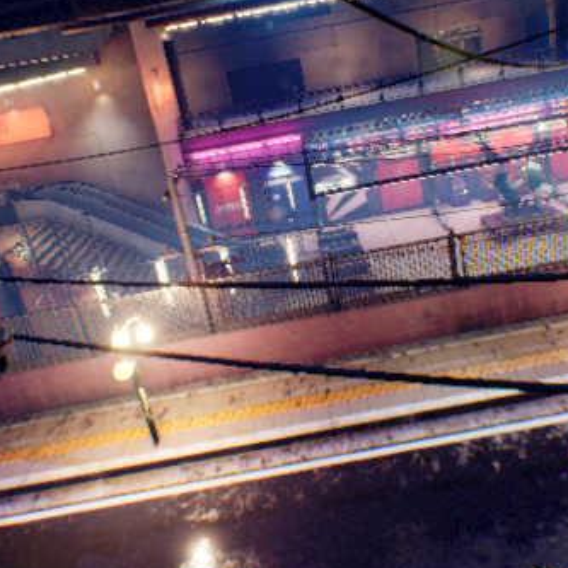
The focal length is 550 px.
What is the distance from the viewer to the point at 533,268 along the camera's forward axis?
11266 millimetres

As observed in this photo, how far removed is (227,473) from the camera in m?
10.0

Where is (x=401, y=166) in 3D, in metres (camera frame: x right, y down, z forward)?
(7.40, -7.48, 33.07)

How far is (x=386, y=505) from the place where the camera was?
28.7 feet

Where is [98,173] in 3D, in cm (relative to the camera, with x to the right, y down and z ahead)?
(-991, -611, 2919)

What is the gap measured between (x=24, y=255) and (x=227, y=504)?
1652 cm

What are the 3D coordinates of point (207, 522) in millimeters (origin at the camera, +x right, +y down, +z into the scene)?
(-1131, 3496, 9239)

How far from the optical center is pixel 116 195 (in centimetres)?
2955

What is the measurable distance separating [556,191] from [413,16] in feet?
84.9

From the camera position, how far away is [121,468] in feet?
34.3

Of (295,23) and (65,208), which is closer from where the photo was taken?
(65,208)

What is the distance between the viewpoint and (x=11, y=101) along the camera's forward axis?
2712cm

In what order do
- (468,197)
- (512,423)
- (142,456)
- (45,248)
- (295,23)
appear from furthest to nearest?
(295,23)
(468,197)
(45,248)
(142,456)
(512,423)

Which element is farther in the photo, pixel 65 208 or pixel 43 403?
pixel 65 208

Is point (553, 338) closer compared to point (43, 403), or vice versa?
point (553, 338)

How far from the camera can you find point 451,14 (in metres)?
47.5

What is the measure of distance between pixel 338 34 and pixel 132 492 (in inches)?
1862

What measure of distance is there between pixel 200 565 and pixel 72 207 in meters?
20.7

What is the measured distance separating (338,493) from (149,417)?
3.57m

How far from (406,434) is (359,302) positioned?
8.61 feet

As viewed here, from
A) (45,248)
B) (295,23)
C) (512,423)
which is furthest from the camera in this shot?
(295,23)

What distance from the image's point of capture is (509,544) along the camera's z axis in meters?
7.79

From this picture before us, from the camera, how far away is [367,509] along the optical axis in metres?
8.77
